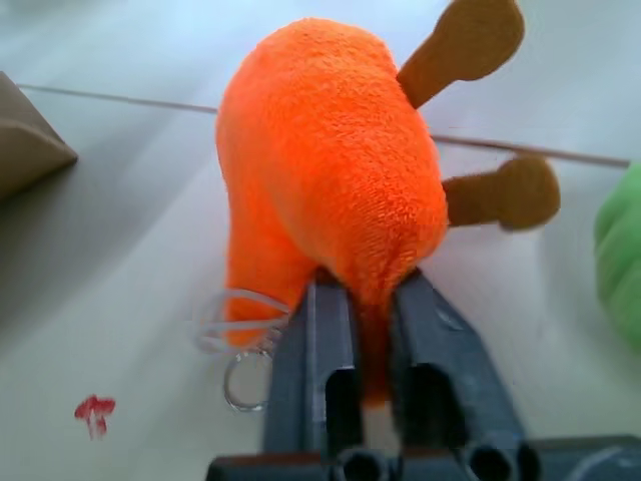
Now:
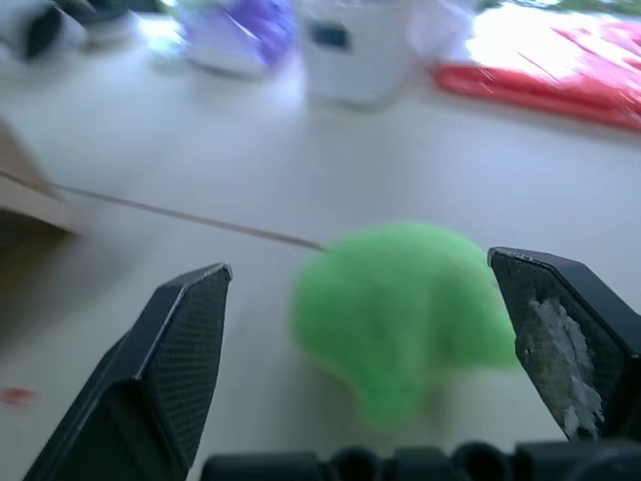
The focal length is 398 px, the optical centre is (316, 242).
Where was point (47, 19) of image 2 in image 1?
out of view
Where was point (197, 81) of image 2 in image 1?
out of view
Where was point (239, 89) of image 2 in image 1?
out of view
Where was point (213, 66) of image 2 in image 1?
out of view
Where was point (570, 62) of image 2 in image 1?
out of view
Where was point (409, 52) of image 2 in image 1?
out of view
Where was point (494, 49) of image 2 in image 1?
out of view
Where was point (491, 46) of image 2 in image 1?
out of view
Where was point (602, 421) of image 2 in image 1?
on the gripper
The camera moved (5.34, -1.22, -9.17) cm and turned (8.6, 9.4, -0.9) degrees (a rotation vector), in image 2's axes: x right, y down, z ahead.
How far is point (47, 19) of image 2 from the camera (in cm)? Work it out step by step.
Same point in image 1: out of view, so can't triangulate
Estimated depth ≈ 45.2 cm
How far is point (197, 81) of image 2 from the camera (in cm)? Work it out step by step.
Same point in image 1: out of view, so can't triangulate
Estimated depth ≈ 39.8 cm
